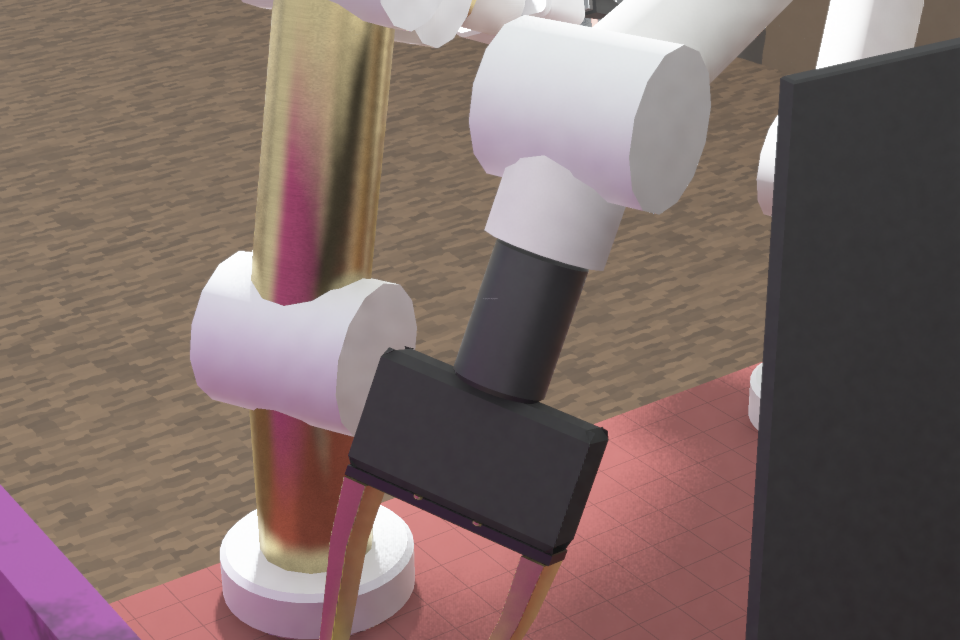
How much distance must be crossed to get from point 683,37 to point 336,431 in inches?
13.20

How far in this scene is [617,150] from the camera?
874mm

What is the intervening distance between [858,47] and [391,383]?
0.50 meters

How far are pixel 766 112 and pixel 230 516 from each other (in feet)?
6.04

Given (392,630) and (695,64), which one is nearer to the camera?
(695,64)

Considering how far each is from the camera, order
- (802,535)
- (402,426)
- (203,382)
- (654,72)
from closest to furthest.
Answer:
(802,535) → (654,72) → (402,426) → (203,382)

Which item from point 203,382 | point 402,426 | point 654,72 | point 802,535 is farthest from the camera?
point 203,382

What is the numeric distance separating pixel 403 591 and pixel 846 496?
0.47 m

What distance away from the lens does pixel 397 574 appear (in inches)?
46.97

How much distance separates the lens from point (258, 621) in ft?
3.89

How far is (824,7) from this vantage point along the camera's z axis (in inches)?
162.77

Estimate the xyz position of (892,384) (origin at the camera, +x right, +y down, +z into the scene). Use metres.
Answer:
(0.170, 0.027, 0.784)

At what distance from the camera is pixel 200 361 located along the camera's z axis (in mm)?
1137

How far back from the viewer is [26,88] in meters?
4.24

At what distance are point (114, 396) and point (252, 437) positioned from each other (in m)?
1.84

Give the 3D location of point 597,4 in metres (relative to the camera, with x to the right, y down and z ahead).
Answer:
(0.085, -0.228, 1.374)

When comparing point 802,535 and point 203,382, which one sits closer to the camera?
point 802,535

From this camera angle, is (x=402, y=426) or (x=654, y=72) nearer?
(x=654, y=72)

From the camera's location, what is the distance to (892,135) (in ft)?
2.39

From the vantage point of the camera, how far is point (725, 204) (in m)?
3.61

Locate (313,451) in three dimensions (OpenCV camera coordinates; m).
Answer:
(-0.101, 0.079, 1.149)

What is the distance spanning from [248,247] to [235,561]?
228.9 centimetres

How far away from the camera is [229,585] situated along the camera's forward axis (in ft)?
3.92
